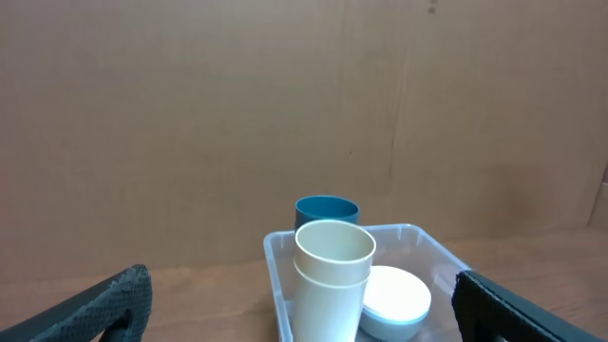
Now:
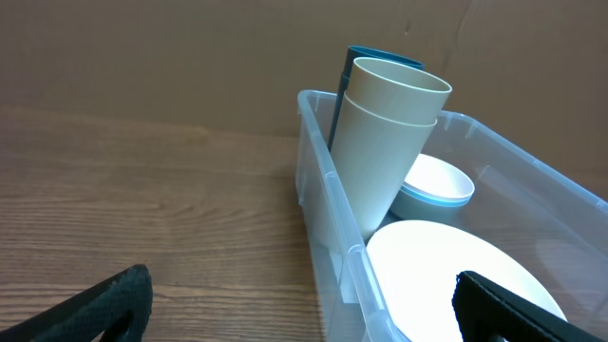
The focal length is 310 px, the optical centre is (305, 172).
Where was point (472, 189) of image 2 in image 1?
[429, 300]
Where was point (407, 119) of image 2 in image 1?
[344, 283]
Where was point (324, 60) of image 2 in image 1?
[285, 190]
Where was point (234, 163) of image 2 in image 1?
[217, 305]
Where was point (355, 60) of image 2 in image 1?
[298, 232]
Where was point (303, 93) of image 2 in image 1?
[268, 238]
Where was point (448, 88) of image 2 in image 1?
[372, 247]
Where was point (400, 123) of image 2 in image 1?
[340, 287]
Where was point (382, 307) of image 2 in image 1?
out of view
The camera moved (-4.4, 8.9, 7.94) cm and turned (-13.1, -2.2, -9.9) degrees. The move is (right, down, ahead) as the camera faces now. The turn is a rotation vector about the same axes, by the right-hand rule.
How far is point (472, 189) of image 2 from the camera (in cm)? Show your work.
Match in image 1: (429, 300)
Lens distortion: small
With the camera's turn undone = (429, 300) rotated by (13.1, 2.2, 9.9) degrees = (417, 243)
Disparity in x = 417 - 472 = -55 px
Pixels from centre = 417 - 305 = 112 px
Depth = (focal length * move right - pixels from centre * move ahead) / disparity = (310 * (-4.4) - 112 * 7.94) / (-55) = (-1364 - 889.28) / (-55) = -2253.28 / (-55) = 41.0 cm
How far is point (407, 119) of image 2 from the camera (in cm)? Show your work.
Match in image 1: (344, 283)
Lens distortion: small
With the camera's turn undone = (344, 283) rotated by (13.1, 2.2, 9.9) degrees = (341, 214)
Disparity in y = 214 - 119 = 95 px
Pixels from centre = 214 - 172 = 42 px
Depth = (focal length * move down - pixels from centre * move ahead) / disparity = (310 * 8.9 - 42 * 7.94) / 95 = (2759 - 333.48) / 95 = 2425.52 / 95 = 25.5 cm
